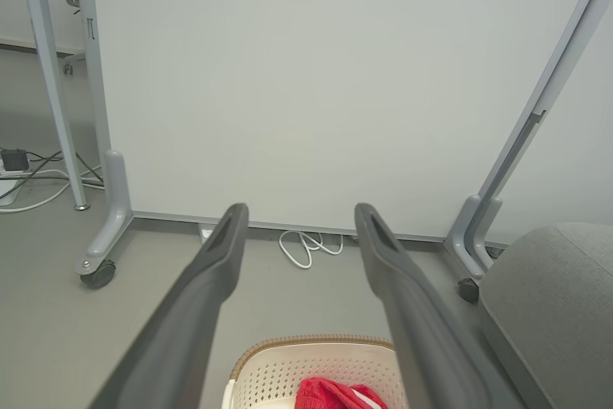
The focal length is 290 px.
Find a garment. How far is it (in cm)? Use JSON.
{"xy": [325, 395], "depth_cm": 44.7}
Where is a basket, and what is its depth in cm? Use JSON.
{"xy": [351, 359], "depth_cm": 47.2}
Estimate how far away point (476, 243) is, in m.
0.895
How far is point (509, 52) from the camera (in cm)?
62.1
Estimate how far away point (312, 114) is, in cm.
64.8
